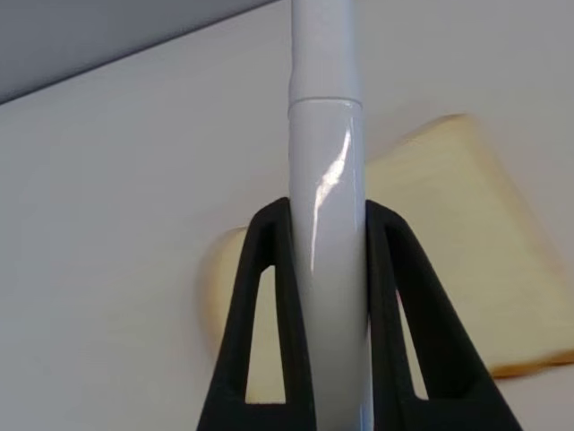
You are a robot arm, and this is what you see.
**Please tell me the depth of the spot at (69, 49) as seen from the camera. [cm]**
Approximately 32.0 cm

**Quick one: depth of the bread at pixel (494, 274), in cm?**
Approximately 22.2 cm

**Report the depth value at the spot at (550, 321). [cm]**
Approximately 21.3 cm

**What's the camera's distance to the spot at (60, 144), in cm?**
Approximately 31.4 cm

**Between the spot at (554, 410) and the spot at (82, 392), what's closest to the camera?**
The spot at (554, 410)

